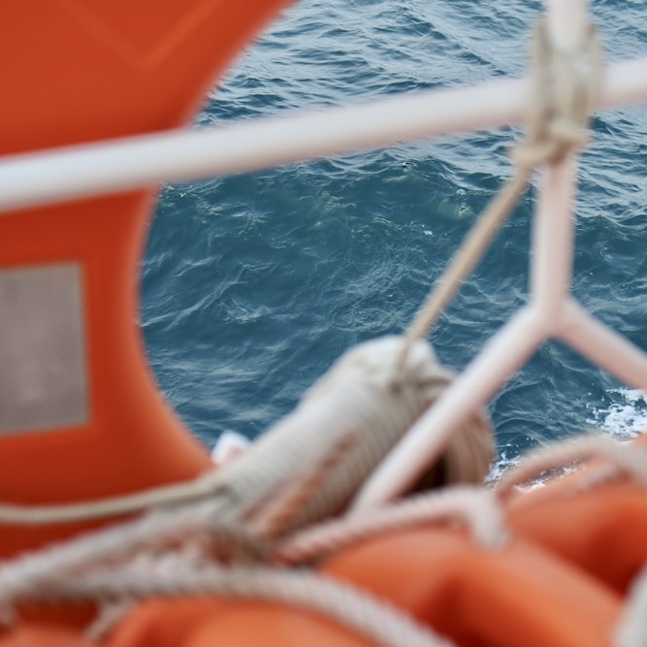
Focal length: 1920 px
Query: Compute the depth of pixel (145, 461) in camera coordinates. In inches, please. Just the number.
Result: 48.4
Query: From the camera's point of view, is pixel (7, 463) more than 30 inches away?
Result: yes
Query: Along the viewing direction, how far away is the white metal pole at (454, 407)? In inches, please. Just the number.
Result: 43.1
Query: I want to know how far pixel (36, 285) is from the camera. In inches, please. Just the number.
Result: 44.1
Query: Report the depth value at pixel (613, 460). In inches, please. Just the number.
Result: 40.9
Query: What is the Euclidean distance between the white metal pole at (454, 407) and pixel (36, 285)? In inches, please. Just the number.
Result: 10.0
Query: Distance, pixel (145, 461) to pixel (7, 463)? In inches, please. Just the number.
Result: 4.0
